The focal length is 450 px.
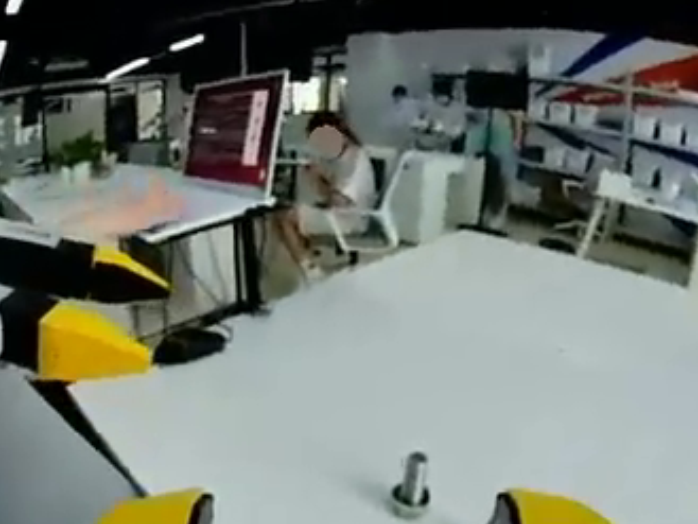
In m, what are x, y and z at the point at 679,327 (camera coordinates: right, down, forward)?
(0.693, 0.122, 0.744)

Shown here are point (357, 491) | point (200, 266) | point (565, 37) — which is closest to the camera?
point (357, 491)

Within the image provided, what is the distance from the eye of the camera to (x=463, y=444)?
1.521 feet

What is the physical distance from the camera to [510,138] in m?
4.358

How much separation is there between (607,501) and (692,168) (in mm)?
5181

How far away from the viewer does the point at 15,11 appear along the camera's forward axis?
343.7cm

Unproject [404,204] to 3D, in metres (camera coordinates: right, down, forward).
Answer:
(0.489, -0.510, 3.939)

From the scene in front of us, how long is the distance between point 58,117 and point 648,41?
6872 mm

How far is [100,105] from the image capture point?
4373mm

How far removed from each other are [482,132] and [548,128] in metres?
1.312

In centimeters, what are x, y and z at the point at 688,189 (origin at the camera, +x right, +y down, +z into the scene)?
(253.7, -59.4, 262.5)

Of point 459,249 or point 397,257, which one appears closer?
point 397,257

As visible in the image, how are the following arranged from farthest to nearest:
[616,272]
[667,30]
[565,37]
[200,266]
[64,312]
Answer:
[565,37] > [667,30] > [200,266] > [616,272] > [64,312]

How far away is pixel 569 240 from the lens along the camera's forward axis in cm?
412.9

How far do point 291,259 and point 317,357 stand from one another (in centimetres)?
202.5

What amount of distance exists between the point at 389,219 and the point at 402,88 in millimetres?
4138

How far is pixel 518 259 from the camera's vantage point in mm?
1116

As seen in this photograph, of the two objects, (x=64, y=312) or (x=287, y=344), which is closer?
(x=64, y=312)

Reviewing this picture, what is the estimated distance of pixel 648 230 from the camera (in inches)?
155.18

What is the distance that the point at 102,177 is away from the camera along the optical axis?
2969mm

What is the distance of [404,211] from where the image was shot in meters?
3.949

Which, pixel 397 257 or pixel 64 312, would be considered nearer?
pixel 64 312

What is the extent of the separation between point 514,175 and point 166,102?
397.4 centimetres
